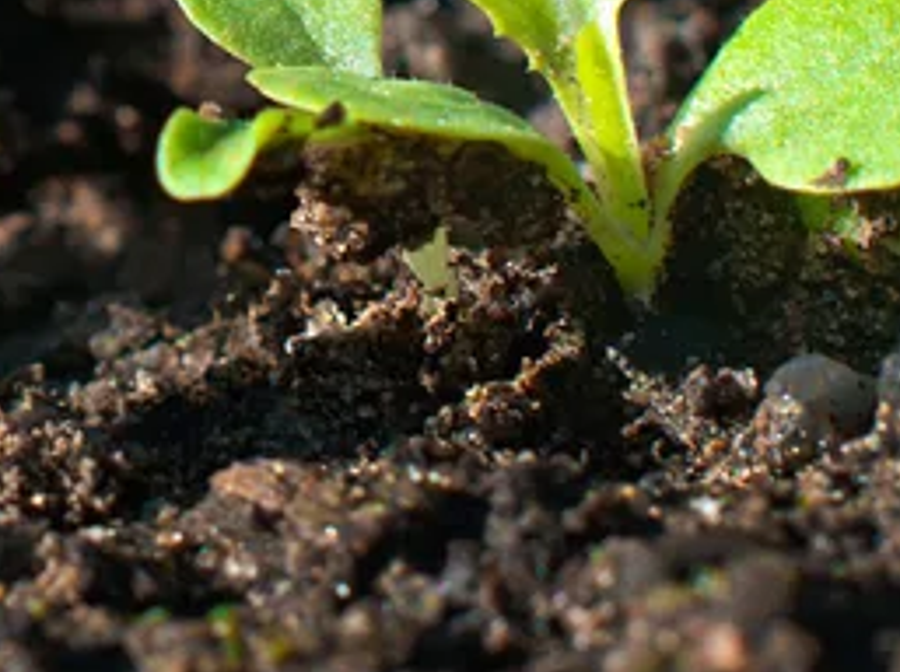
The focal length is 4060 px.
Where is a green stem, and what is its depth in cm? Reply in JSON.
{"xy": [611, 155], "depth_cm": 19.4}
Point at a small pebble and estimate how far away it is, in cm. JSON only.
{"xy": [814, 407], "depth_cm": 18.7}
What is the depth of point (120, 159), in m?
0.23
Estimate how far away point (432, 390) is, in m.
0.19
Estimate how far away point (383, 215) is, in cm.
19.2
